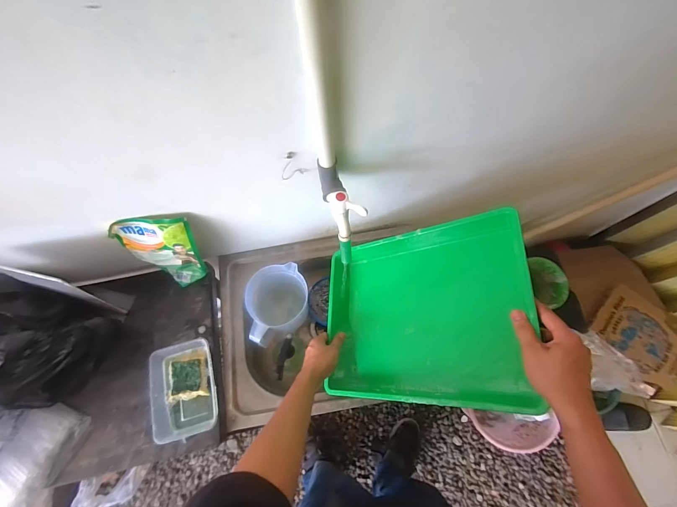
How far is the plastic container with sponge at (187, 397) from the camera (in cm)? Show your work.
Edge pixels: (183, 342), (183, 440)
True size ≈ 19.8 cm
Size in the image = 440 − 342 = 98 px
Focal length ≈ 330 px
Distance = focal length × true size ÷ size in the image = 330 × 19.8 ÷ 98 = 66.7 cm
